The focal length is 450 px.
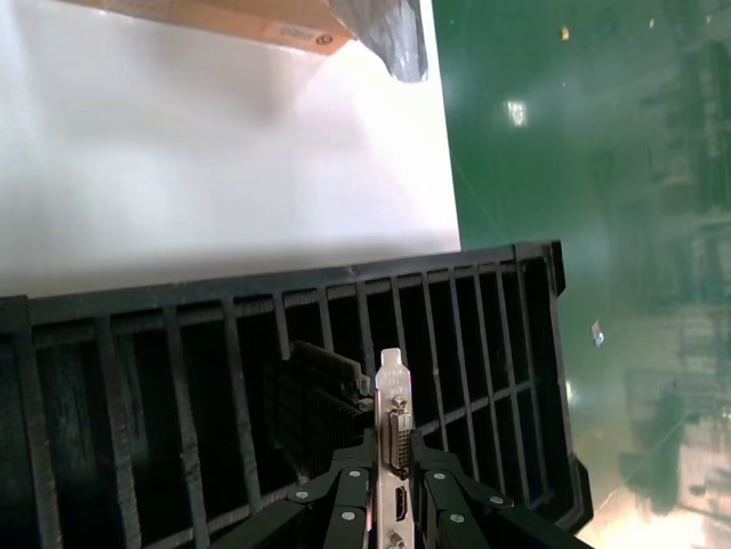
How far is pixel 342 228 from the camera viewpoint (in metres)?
0.53

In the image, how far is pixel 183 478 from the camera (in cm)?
29.1

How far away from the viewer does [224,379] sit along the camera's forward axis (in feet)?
1.11

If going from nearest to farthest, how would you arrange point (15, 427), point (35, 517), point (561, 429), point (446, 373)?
point (35, 517) < point (15, 427) < point (446, 373) < point (561, 429)

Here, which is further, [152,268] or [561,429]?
[561,429]

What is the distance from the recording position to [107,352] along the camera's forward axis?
0.27 metres

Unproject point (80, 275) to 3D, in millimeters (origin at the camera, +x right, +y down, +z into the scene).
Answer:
(-239, -2, 369)

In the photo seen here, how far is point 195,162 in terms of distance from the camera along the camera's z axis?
1.419 feet

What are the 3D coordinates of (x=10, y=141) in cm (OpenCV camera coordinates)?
(-27.8, -10.6, 34.5)

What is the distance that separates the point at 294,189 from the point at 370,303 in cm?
16.6

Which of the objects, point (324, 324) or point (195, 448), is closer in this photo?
point (195, 448)

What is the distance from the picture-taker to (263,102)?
480mm

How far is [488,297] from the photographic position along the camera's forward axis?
0.51 metres

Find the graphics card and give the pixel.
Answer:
(314, 405)

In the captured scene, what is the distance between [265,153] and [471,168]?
36.0 centimetres

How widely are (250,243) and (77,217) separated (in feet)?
0.50

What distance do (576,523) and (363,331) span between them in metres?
0.37

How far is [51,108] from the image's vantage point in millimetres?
363
